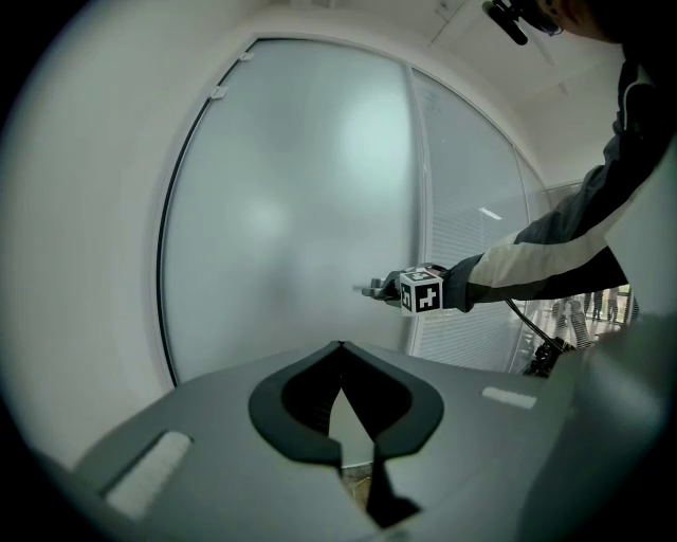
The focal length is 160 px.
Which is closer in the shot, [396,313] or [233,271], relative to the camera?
[233,271]

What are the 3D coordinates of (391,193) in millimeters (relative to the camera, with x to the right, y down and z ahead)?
(186, -272, 519)

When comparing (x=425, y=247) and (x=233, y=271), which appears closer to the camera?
(x=233, y=271)

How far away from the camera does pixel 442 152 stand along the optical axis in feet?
1.79

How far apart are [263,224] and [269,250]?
78 mm

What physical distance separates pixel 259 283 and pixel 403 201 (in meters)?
0.56

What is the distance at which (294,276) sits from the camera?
465mm

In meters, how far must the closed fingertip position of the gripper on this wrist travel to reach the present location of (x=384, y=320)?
0.46

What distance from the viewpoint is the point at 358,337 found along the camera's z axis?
0.51m

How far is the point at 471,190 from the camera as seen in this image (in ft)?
1.95

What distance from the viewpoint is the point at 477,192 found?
1.995 ft

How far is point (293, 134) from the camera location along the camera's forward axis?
1.430ft

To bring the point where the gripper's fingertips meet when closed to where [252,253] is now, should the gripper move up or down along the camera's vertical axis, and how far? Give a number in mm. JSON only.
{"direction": "up", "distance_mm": 102}

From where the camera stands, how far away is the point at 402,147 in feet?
1.71

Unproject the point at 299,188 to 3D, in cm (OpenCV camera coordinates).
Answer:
(-12.2, -25.0, 45.4)

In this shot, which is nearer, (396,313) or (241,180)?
(241,180)

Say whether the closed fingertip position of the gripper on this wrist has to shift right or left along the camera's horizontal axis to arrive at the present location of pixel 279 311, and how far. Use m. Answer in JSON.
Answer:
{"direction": "left", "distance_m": 0.189}

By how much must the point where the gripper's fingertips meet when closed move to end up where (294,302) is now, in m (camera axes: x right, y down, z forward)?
(-0.144, 0.045, 0.358)

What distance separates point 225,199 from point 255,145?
208 mm

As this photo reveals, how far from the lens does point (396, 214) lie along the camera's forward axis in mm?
525

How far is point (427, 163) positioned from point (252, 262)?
73.9cm

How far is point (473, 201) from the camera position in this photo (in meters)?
0.60

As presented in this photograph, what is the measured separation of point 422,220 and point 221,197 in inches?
26.58

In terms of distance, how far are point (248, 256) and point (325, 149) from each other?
42.9 cm

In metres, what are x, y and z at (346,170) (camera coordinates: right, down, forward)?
(0.024, -0.330, 0.481)
